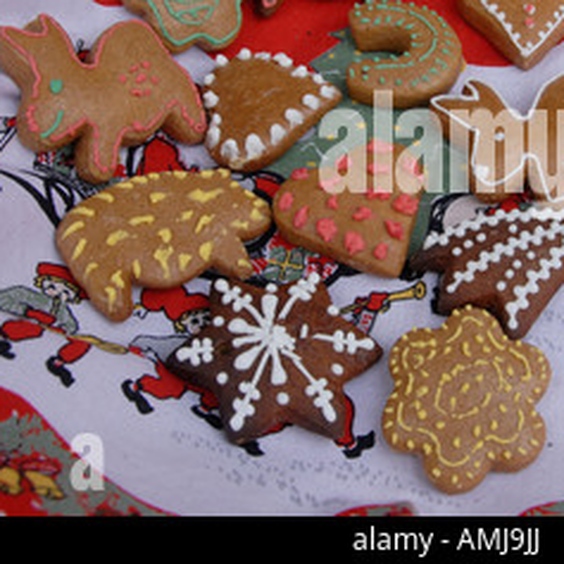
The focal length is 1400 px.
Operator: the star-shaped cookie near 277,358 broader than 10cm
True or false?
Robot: false
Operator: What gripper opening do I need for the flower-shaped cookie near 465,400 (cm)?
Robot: 6.0cm
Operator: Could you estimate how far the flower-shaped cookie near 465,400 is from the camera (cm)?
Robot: 48.6cm
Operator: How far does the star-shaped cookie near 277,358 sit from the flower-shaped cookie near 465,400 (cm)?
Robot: 6.8cm
